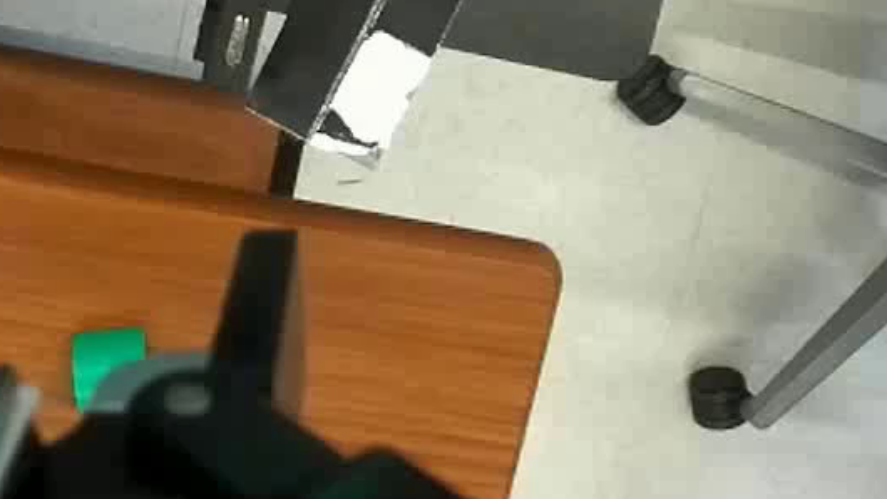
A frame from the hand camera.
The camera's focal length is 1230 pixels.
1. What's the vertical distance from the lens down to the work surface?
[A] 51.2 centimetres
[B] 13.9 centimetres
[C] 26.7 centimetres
[A]
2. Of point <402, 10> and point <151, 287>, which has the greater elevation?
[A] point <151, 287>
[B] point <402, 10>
[B]
